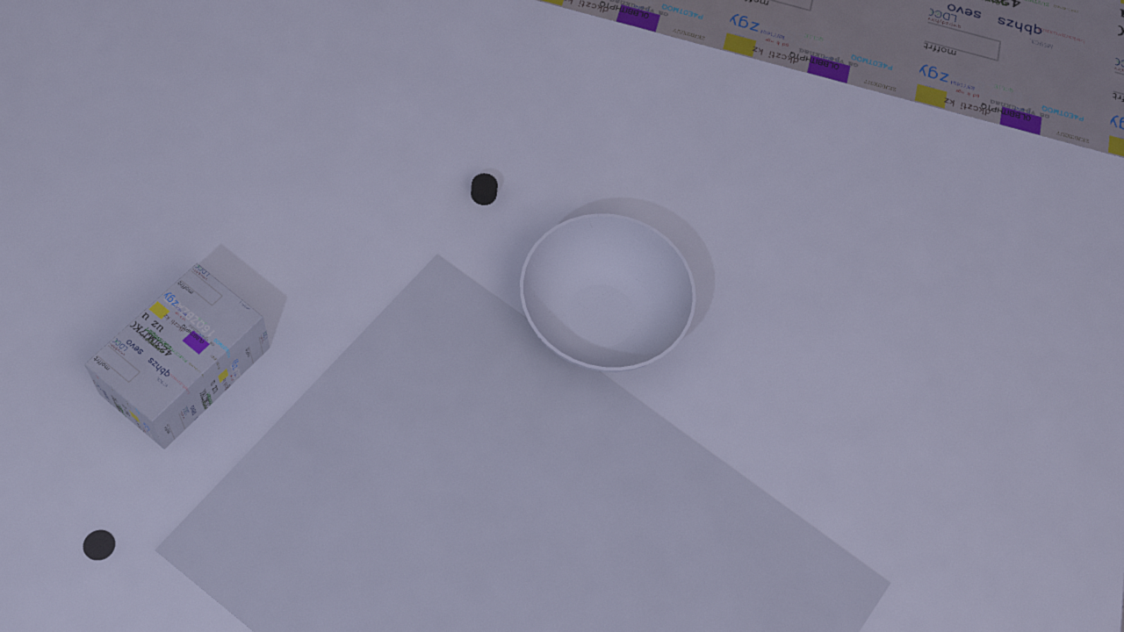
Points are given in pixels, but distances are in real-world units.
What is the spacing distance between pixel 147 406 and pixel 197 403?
5.4 centimetres

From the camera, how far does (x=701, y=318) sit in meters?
1.27

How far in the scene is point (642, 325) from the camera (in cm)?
125.0

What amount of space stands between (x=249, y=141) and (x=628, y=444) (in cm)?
46.2

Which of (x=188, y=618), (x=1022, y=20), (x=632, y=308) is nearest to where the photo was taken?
(x=188, y=618)

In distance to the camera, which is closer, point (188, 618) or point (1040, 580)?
point (188, 618)

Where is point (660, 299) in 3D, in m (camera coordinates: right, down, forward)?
(0.090, -0.015, 1.251)

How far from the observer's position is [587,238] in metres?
1.25

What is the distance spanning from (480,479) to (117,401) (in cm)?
31.0

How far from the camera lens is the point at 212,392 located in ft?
3.83

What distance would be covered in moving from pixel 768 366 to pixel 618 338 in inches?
5.50

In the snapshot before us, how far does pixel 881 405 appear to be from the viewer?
1.25 metres

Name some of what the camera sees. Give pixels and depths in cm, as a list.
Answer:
- box [179,355]: 113.2 cm
- cap [484,189]: 128.6 cm

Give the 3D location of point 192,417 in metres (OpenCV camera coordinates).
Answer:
(-0.313, 0.086, 1.167)

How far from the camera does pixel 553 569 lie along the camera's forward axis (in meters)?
1.15

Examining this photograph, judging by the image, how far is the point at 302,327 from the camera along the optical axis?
4.015 feet

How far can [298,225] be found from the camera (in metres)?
1.27

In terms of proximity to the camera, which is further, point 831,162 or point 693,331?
point 831,162
